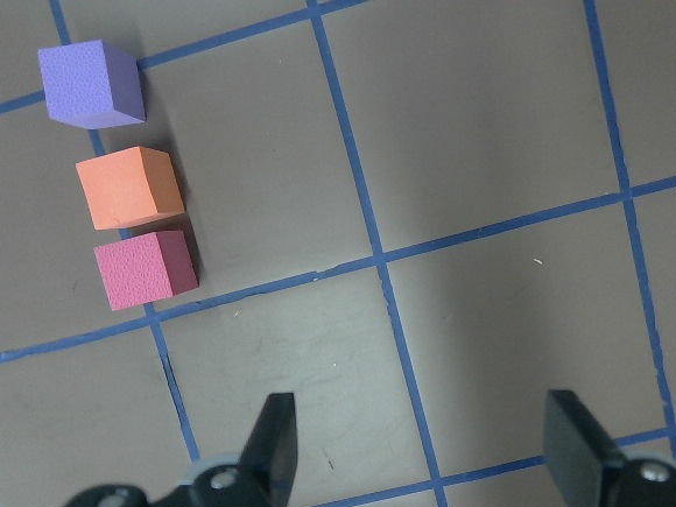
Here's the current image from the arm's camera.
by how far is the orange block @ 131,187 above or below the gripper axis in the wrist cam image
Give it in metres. Up by 0.051 m.
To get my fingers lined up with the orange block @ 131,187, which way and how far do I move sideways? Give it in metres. Left by 0.241 m.
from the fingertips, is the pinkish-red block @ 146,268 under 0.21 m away No.
